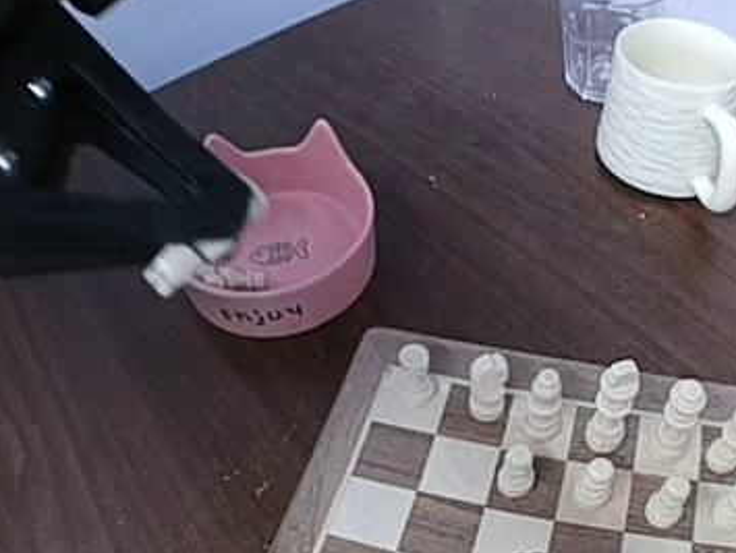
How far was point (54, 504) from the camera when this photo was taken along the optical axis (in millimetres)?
336

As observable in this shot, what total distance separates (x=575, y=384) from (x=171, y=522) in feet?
0.68

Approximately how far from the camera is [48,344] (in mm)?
412

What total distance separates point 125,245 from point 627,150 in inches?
13.92

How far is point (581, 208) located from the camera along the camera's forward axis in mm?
443

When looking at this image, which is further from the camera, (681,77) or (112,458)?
(681,77)

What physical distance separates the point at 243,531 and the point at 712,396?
0.763ft

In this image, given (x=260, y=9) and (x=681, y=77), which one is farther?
(x=260, y=9)

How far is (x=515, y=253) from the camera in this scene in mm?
422

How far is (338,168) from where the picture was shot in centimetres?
43.6

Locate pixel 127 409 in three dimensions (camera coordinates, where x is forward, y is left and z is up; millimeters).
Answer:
(374, 133, -76)

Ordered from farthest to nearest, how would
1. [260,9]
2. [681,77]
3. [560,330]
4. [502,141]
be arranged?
[260,9] → [502,141] → [681,77] → [560,330]

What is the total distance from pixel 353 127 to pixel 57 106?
0.38 metres

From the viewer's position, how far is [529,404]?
29.5cm

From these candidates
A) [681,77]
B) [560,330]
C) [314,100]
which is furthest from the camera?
[314,100]

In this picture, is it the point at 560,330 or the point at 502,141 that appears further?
the point at 502,141

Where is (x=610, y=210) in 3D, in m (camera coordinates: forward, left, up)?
(0.438, -0.157, 0.041)

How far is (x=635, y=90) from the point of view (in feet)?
1.31

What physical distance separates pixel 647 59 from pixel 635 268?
151mm

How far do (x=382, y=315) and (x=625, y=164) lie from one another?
0.622 ft

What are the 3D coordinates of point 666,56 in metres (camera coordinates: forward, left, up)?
(0.440, -0.208, 0.147)

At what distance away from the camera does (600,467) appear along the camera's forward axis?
10.62 inches

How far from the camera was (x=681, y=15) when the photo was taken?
578 millimetres
